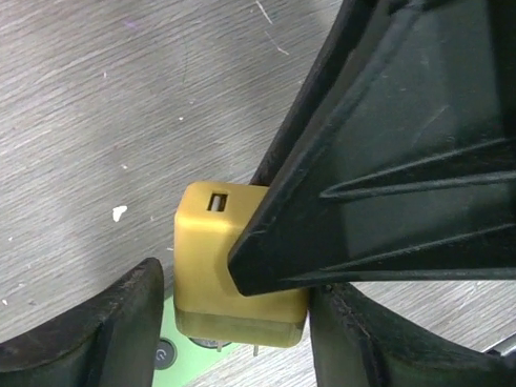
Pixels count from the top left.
In this photo, is the gripper on the right or the left side of the green power strip at pixel (186, 357)?
A: right
B: left
A: right
Benchmarked against the yellow plug at pixel (223, 316), is the green power strip at pixel (186, 357) farther or closer from the viewer's standpoint?
A: farther
B: closer
A: farther
